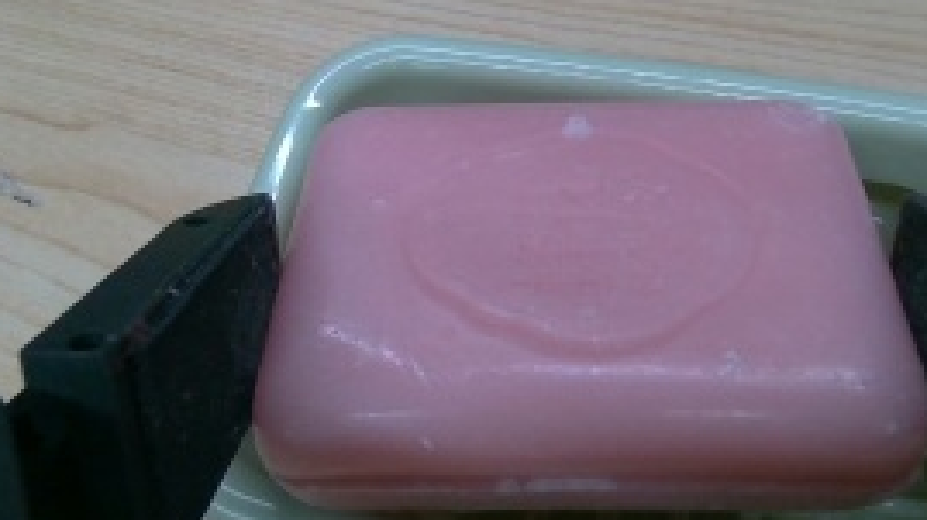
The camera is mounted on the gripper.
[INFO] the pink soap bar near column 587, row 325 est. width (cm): 4.6
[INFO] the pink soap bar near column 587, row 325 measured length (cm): 6.6
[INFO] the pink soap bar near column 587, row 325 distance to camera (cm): 7.6
